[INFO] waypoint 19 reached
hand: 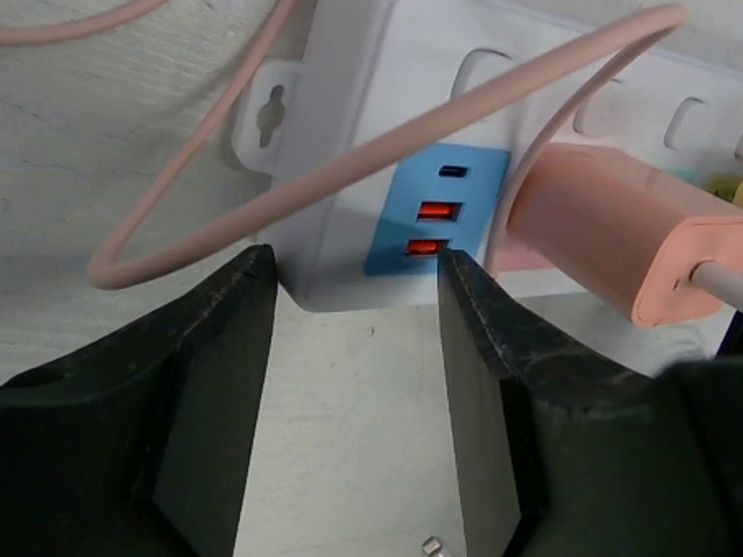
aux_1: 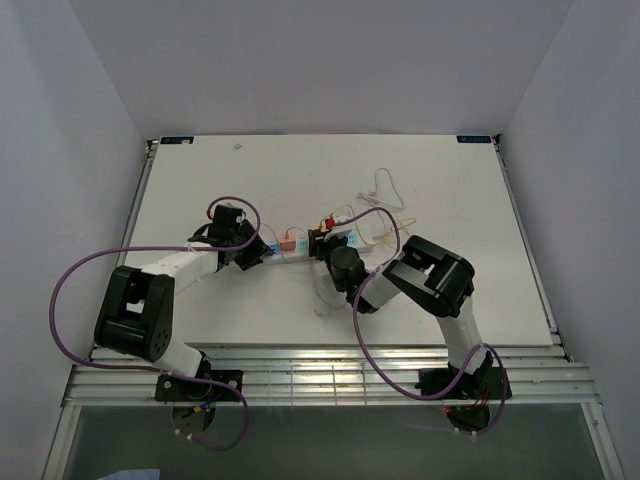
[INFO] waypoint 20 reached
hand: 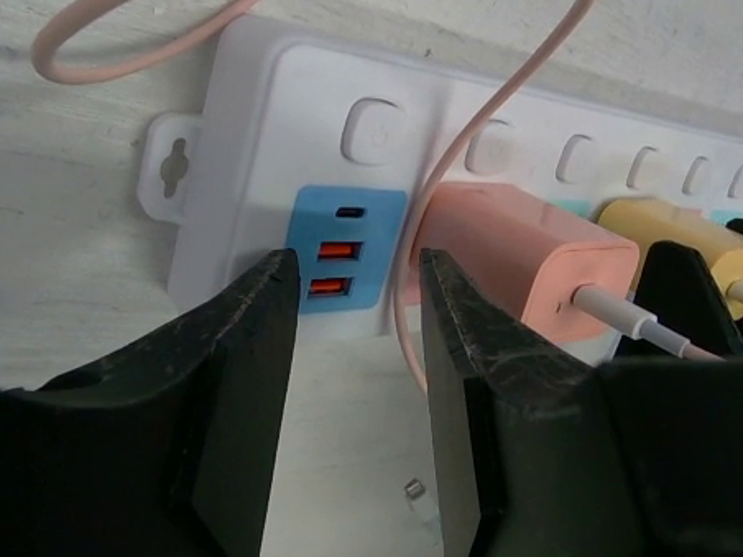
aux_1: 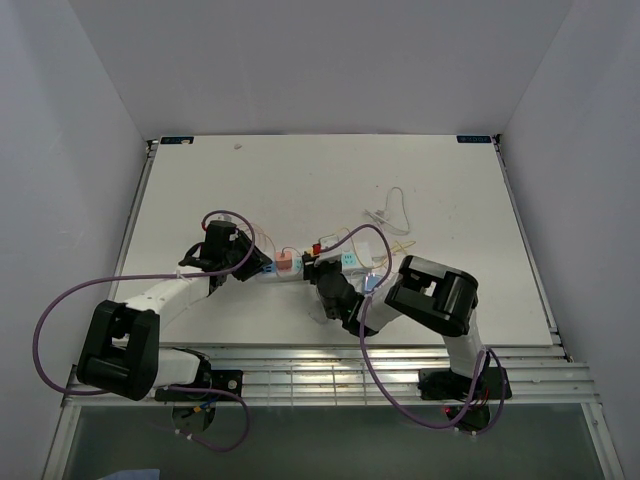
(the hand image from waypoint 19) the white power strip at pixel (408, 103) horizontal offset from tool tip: 11 mm to the right
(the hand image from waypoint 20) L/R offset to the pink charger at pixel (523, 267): 38 mm to the right
